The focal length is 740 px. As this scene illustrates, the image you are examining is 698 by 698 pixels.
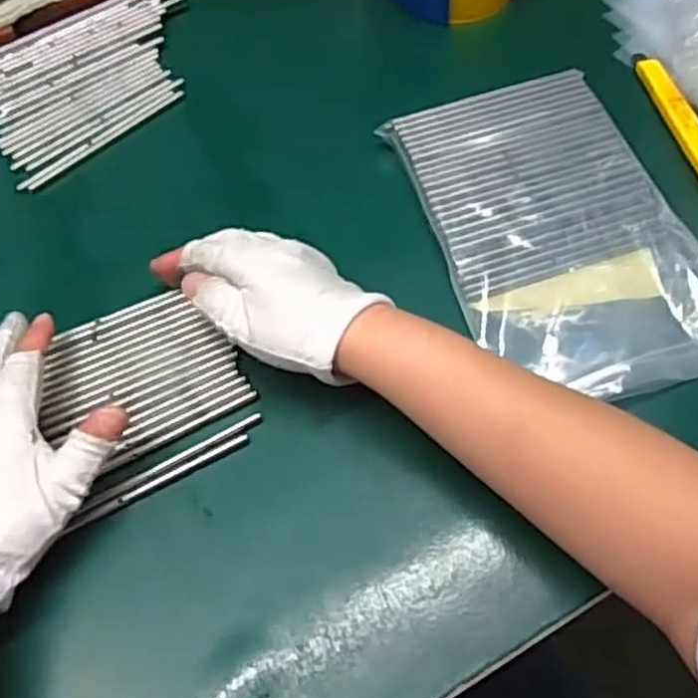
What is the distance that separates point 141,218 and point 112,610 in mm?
262

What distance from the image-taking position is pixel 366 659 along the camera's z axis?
359 mm

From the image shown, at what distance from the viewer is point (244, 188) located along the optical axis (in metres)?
0.528

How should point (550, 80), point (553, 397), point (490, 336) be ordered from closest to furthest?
point (553, 397) → point (490, 336) → point (550, 80)

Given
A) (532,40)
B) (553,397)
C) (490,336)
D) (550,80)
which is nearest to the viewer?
(553,397)

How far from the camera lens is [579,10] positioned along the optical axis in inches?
23.12

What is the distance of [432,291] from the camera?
0.461 metres

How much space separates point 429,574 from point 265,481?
0.330 feet

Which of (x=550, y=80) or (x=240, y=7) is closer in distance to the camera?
(x=550, y=80)

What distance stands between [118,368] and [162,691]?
17.8cm

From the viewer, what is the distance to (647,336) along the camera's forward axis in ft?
1.398

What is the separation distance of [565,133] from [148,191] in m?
0.289

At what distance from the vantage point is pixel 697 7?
523 millimetres

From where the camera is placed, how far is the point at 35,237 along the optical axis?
50.4 cm

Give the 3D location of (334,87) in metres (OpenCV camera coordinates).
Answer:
(-0.012, -0.201, 0.563)

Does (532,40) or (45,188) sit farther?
(532,40)

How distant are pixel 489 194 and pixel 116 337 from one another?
0.819 feet

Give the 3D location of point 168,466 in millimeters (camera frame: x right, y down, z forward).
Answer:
(-100, 65, 414)

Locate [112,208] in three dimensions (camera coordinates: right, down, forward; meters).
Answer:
(-0.165, -0.098, 0.515)

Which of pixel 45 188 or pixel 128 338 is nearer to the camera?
pixel 128 338

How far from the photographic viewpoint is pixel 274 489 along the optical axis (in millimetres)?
407

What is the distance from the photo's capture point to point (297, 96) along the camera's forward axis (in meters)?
0.562

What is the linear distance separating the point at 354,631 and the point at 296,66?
41.8cm
